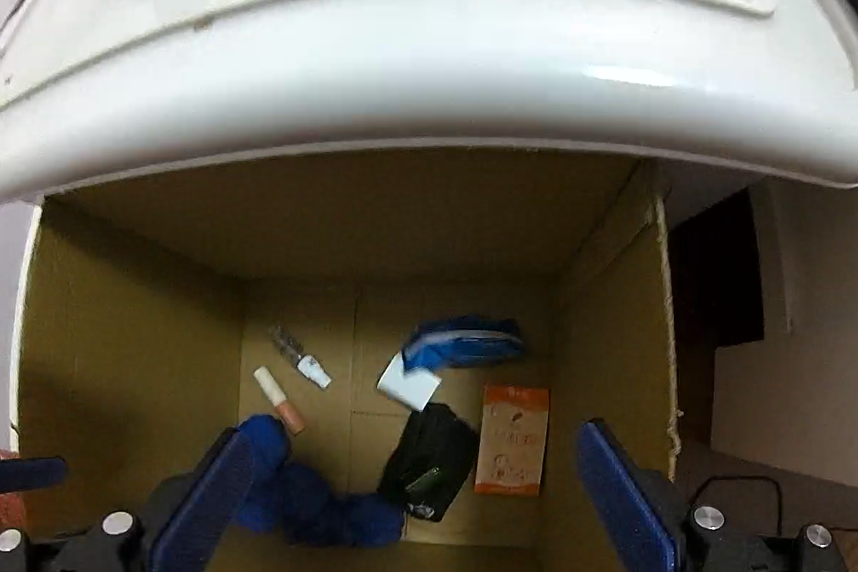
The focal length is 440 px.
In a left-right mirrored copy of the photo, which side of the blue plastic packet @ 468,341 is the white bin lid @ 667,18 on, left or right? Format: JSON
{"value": "left"}
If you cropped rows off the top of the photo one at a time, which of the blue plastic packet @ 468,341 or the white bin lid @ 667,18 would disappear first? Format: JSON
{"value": "the white bin lid"}
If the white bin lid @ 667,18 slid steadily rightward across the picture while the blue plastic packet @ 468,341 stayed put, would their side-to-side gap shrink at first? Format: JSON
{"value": "no"}
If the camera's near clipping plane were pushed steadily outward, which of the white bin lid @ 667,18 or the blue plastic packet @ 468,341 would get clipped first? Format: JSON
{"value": "the white bin lid"}
